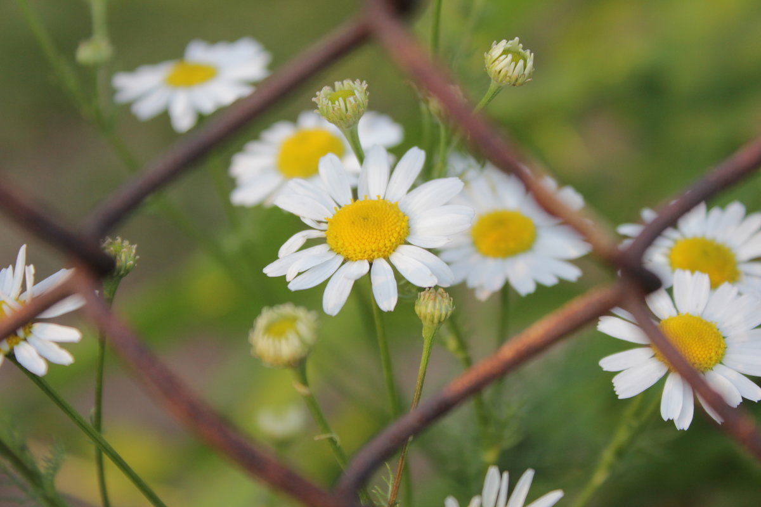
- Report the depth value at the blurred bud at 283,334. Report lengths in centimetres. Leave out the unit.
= 16.4
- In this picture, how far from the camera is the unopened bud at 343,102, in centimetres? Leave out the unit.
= 18.0
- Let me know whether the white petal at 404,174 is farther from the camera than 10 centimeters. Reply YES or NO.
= YES.
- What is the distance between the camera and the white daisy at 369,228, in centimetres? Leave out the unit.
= 17.5
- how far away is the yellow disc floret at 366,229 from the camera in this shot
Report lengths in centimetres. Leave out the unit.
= 17.4
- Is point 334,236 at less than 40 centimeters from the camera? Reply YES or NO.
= YES.
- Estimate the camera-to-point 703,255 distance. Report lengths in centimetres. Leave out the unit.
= 20.0
